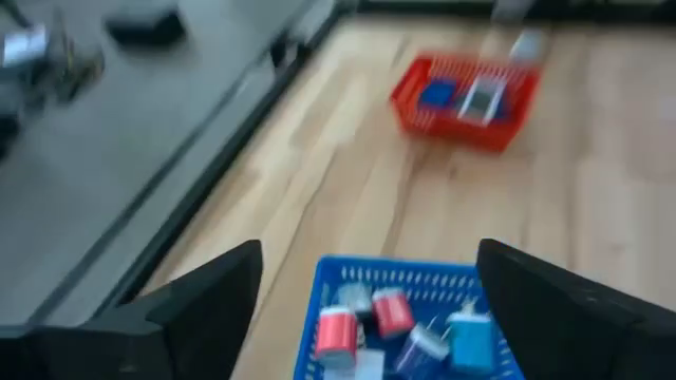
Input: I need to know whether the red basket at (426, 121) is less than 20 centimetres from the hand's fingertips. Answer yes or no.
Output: No
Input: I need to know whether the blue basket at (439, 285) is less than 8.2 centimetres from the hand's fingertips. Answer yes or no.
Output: No
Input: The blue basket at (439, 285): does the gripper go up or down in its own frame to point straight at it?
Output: Down
